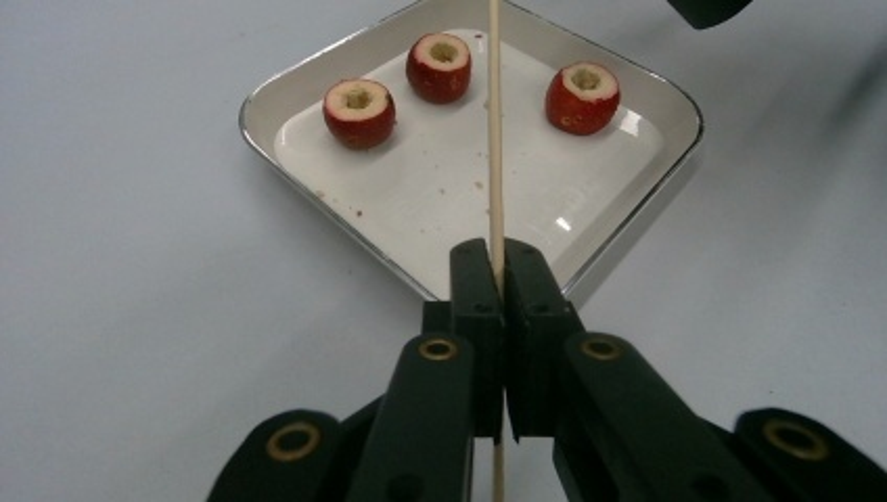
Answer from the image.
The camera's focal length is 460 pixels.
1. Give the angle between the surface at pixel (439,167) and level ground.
about 0°
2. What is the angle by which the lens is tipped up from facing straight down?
about 33°
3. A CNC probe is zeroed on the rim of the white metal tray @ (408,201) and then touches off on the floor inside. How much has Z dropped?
about 0.6 inches
